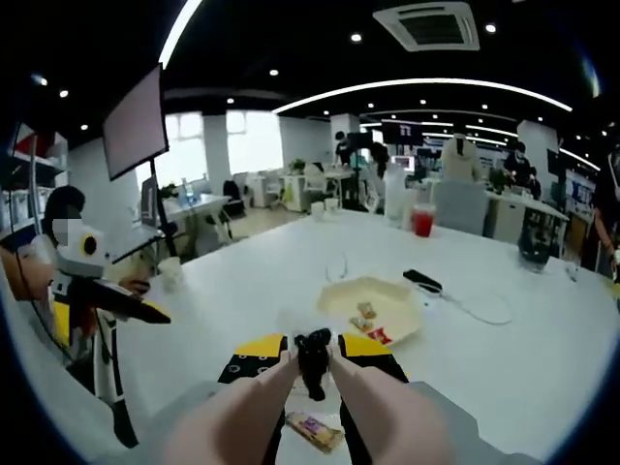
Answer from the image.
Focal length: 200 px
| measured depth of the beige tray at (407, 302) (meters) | 0.39 |
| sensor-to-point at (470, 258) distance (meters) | 0.55 |
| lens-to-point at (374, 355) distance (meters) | 0.08 |
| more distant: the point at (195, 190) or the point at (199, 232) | point at (195, 190) |
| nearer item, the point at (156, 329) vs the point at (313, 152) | point at (156, 329) |
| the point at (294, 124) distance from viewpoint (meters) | 5.65 |
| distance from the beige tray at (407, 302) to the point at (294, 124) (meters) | 6.51 |
